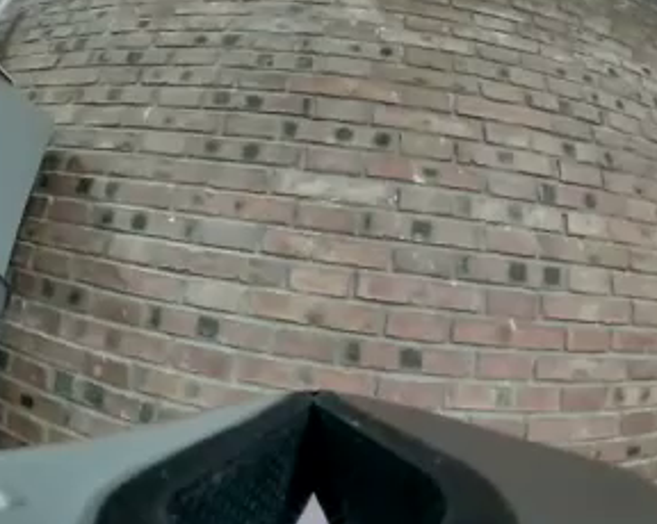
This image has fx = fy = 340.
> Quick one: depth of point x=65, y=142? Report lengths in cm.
65.6 cm
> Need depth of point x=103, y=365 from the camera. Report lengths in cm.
58.2 cm
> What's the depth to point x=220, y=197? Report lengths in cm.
64.1 cm
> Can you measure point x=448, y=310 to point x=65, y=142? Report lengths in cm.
91.0 cm
